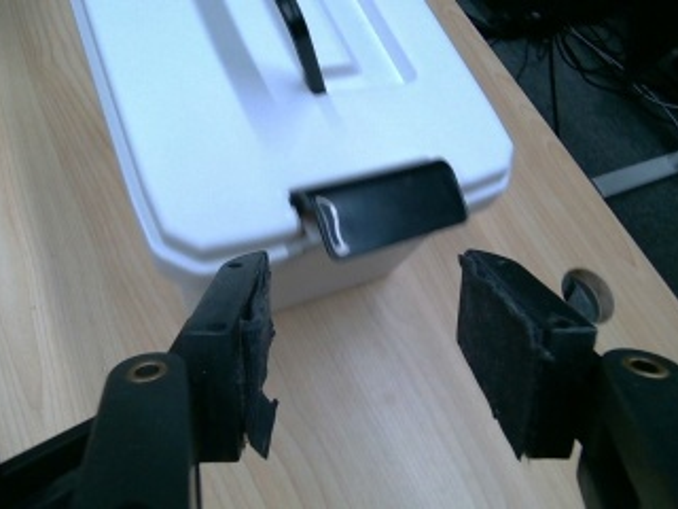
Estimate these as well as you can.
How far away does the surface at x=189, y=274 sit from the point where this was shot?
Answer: approx. 17.2 cm
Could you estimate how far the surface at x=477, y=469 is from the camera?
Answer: approx. 30.1 cm
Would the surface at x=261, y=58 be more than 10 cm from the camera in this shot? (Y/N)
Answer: Y
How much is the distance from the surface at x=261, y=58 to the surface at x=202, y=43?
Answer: approx. 2.7 cm
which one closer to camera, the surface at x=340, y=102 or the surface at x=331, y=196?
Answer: the surface at x=331, y=196
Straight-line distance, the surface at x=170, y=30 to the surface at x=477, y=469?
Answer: approx. 30.8 cm
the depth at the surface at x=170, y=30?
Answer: approx. 20.4 cm
